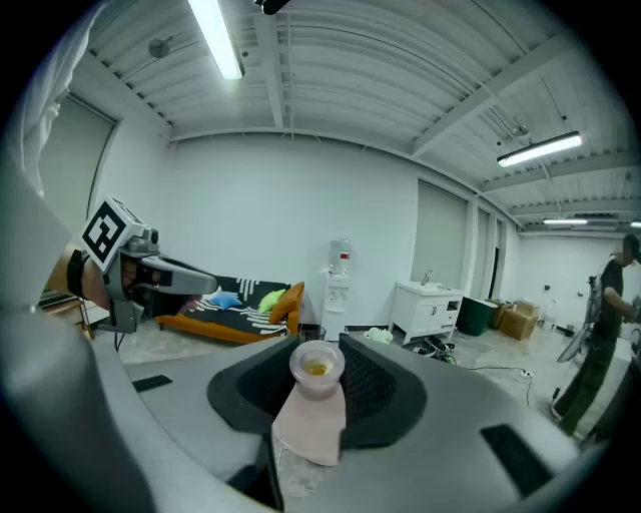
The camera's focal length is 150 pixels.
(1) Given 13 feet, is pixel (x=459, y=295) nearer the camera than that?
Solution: Yep
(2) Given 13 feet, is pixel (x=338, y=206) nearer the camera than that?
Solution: Yep
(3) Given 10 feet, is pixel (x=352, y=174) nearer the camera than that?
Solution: Yep
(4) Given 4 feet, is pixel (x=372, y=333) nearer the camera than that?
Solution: Yep
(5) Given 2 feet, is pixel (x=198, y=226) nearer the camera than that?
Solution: Nope
